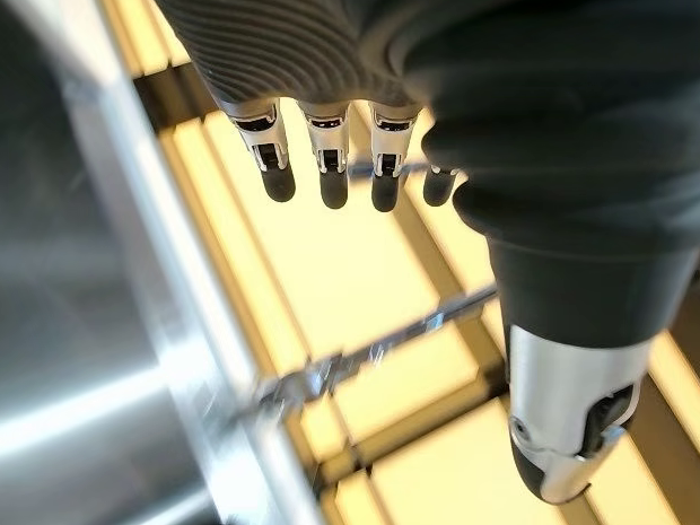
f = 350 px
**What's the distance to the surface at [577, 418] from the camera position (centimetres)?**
about 7 cm

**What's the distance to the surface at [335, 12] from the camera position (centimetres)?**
about 7 cm

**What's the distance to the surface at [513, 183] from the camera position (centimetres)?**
about 6 cm

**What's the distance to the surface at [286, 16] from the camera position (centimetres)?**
about 8 cm

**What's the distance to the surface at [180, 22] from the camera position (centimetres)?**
about 8 cm

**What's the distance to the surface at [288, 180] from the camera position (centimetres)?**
about 18 cm

